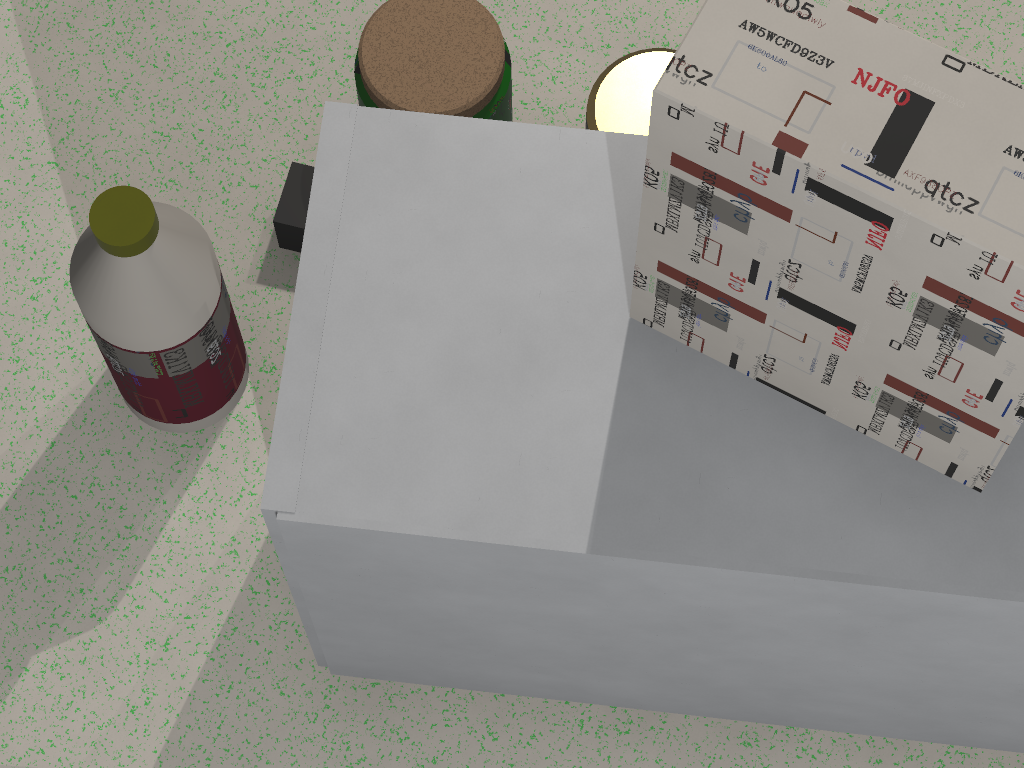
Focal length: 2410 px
Query: please estimate depth for the spot at 604,178
(in metres) Reply in plain English.
Result: The scene depth at the spot at 604,178 is 1.018 m.
Query: Is the distance from the camera to the spot at 718,252 smaller than the distance from the camera to the bottle @ 159,311?
Result: Yes
Query: From the camera, how far is the spot at 786,660 in metres? Reply in plain English.
Result: The distance between the lens and the spot at 786,660 is 1.089 m.
Query: Measure how far the spot at 604,178 and the spot at 575,28 are from each other. (in metres) Reply in plain English.
Result: Taking depth into account, the spot at 604,178 and the spot at 575,28 are 0.353 m apart.
